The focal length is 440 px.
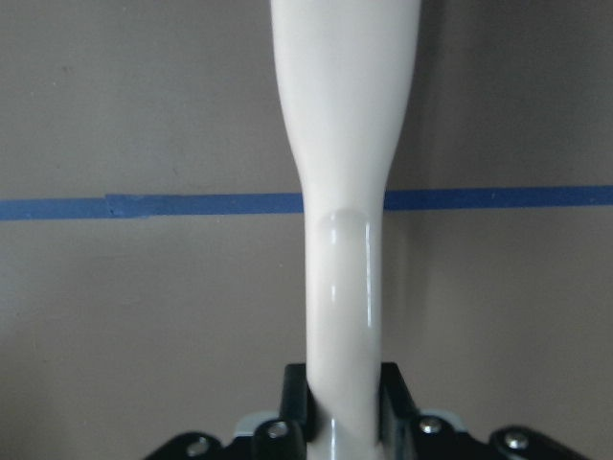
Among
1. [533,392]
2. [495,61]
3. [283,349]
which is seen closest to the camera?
[495,61]

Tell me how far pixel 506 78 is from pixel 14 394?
28.8 centimetres

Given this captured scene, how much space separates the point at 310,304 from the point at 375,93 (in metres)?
0.066

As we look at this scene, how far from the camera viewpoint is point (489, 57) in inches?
6.85

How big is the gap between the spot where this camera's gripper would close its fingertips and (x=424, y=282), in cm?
8.0

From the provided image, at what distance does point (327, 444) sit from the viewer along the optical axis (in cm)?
13.4

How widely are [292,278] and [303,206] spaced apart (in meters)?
0.039

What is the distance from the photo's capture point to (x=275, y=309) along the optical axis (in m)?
0.221

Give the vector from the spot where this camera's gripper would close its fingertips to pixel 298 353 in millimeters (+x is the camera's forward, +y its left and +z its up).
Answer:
(73, 18, -6)

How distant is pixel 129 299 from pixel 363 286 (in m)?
0.134

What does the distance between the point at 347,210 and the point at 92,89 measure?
116 mm

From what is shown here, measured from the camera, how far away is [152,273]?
0.686 ft

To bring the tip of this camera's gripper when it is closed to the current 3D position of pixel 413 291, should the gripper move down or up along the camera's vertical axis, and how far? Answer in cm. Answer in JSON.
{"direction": "up", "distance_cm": 2.8}

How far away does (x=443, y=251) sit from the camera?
21.1 centimetres

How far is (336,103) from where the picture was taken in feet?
0.412

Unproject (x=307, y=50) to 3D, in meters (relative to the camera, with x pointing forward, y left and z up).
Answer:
(0.125, 0.001, 0.050)

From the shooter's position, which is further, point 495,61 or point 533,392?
point 533,392

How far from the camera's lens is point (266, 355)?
0.233 m

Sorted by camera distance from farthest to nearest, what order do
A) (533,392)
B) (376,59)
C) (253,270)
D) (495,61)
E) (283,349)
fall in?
(533,392) → (283,349) → (253,270) → (495,61) → (376,59)

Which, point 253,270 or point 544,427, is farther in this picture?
point 544,427

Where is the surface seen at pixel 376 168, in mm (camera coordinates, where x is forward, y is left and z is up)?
(131, -19, 17)

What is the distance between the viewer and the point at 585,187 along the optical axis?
20.0 cm

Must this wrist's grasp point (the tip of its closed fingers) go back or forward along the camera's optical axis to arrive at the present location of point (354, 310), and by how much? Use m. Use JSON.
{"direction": "back", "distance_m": 0.028}

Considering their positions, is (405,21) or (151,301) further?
(151,301)

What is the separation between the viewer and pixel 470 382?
0.810 ft

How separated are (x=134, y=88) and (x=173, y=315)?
0.109 metres

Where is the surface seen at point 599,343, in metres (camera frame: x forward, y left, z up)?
(0.239, -0.156, -0.063)
